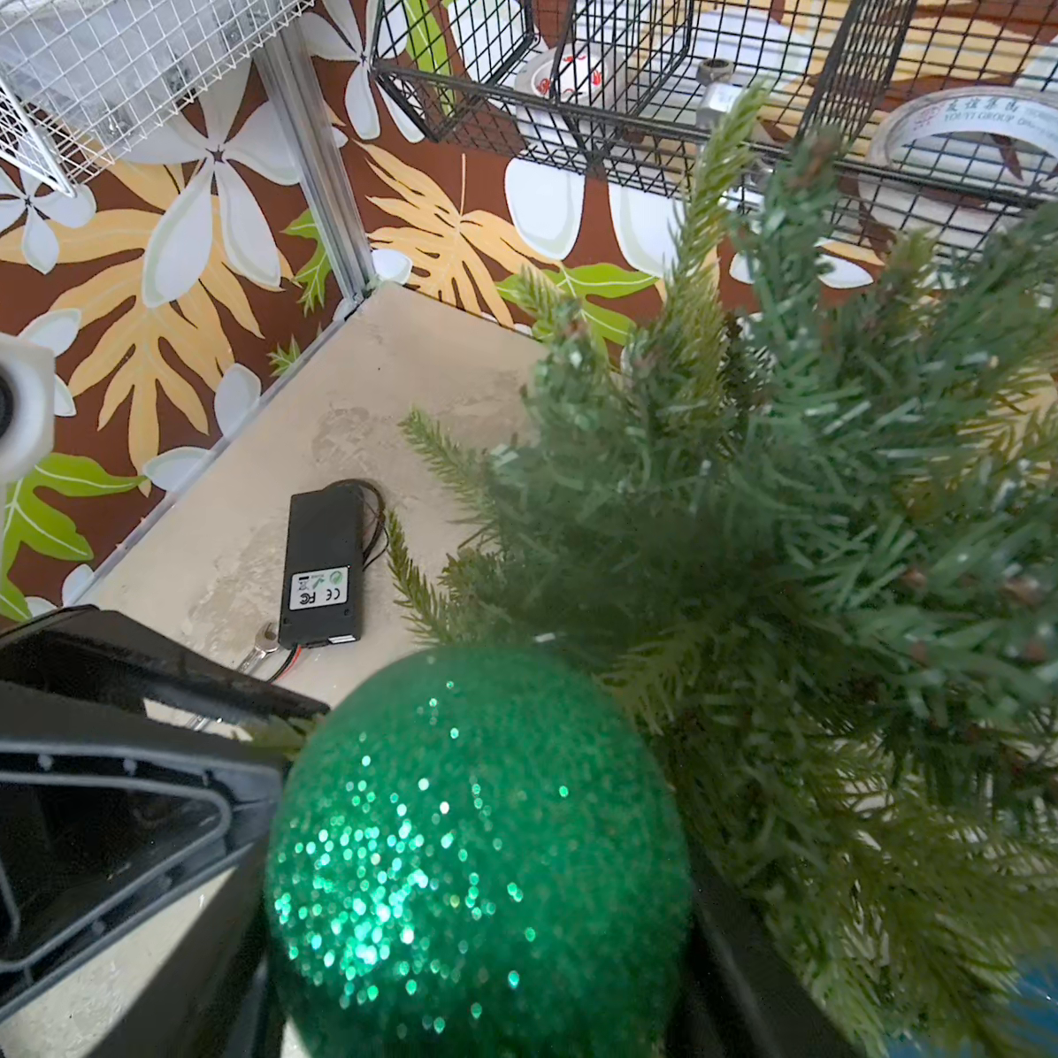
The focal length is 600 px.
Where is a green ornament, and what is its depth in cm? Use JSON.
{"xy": [481, 878], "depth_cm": 6.2}
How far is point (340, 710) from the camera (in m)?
0.077
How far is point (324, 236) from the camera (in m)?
0.707
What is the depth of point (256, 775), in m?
0.123
